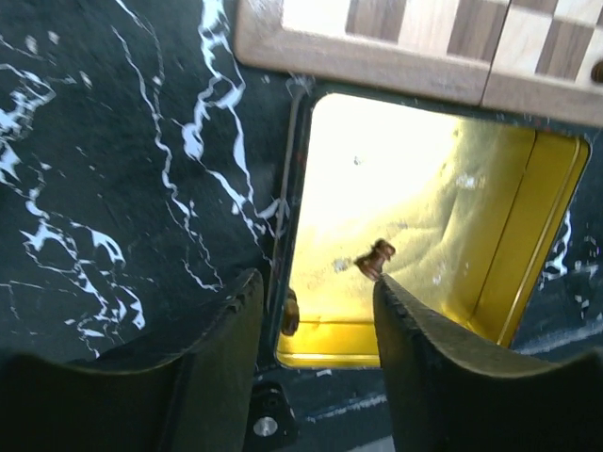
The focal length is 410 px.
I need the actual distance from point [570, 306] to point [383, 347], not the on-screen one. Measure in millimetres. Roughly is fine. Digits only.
318
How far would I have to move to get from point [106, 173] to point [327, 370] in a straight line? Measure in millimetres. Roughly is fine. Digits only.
221
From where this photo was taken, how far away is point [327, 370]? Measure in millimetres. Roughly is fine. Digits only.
333
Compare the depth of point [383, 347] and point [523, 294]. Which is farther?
point [523, 294]
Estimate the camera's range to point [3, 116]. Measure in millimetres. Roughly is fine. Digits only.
229
